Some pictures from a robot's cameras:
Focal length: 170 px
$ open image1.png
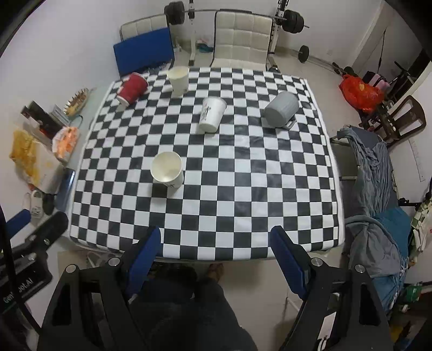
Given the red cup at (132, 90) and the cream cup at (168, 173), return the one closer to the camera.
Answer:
The cream cup
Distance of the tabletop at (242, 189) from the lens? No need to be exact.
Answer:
About 438 millimetres
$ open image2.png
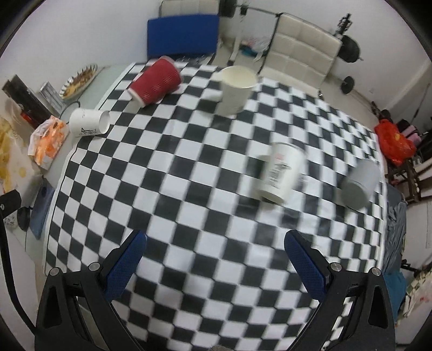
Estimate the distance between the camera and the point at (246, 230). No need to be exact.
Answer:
About 265 millimetres
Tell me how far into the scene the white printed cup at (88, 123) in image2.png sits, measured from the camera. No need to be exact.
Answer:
About 254 millimetres
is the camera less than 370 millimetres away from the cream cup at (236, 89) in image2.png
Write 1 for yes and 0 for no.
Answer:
1
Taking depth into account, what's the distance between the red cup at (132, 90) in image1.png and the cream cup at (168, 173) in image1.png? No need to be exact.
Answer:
About 385 millimetres
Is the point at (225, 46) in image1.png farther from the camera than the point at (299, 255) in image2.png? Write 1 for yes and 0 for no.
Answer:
1
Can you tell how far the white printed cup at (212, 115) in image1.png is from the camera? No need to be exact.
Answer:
About 442 millimetres
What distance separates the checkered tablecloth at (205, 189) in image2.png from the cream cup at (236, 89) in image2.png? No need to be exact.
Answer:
About 190 millimetres
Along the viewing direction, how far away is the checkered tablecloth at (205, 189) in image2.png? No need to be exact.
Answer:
About 281 millimetres
